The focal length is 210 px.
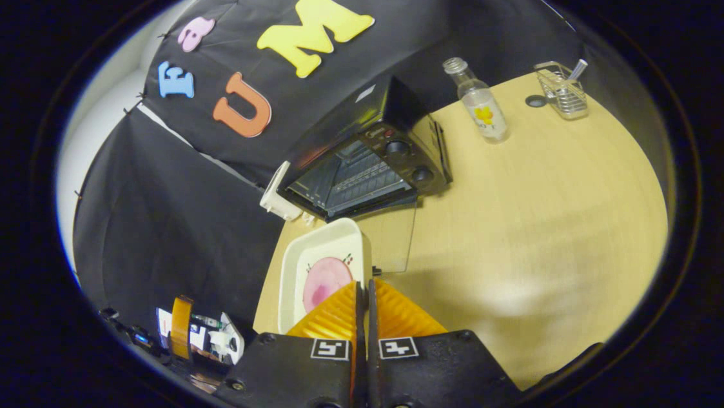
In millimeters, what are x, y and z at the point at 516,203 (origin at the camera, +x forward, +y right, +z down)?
(247, 230, 1)

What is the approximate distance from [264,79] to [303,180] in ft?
1.65

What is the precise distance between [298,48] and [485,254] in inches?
31.49

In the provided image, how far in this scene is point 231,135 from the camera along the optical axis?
73.9 centimetres

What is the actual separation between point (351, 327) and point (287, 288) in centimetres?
15.7

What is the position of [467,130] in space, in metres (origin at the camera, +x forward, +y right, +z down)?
(0.401, 0.240, -0.189)

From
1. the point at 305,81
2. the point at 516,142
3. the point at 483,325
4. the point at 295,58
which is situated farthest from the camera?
the point at 305,81

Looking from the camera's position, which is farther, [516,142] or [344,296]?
[516,142]

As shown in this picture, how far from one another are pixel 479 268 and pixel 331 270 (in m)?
0.20

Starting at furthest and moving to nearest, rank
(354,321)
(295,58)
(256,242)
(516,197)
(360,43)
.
(256,242), (295,58), (360,43), (516,197), (354,321)

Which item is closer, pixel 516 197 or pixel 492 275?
pixel 492 275

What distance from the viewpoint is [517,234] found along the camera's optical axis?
225 mm

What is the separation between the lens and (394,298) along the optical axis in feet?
0.38

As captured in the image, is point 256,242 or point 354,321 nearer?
point 354,321

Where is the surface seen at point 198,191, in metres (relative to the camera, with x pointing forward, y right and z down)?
(0.922, -0.936, -0.077)

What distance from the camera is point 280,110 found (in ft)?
2.22

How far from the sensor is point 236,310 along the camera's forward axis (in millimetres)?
923

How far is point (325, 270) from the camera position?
19.3cm

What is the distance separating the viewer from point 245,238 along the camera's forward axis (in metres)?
1.17

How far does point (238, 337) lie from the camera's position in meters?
0.70

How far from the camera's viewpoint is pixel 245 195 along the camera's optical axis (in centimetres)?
98.2

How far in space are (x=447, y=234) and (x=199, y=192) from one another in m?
1.24

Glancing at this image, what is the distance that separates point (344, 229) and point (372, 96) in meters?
0.29
